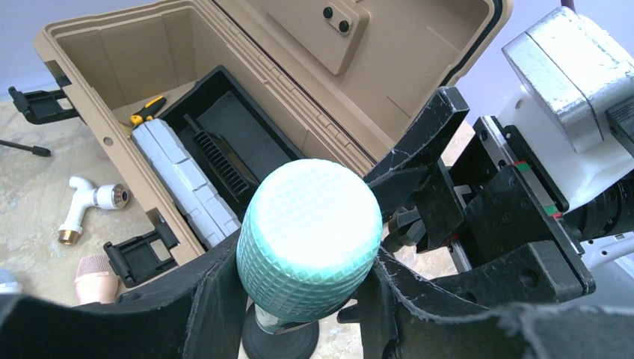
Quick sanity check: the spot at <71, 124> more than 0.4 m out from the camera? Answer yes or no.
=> Yes.
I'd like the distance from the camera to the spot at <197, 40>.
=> About 0.563 m.
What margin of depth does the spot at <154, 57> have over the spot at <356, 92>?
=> About 0.120 m.
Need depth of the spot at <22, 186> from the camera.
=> About 0.482 m.
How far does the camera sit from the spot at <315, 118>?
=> About 0.444 m.
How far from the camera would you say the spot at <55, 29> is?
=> About 0.431 m.
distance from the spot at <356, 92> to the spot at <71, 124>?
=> About 0.500 m.
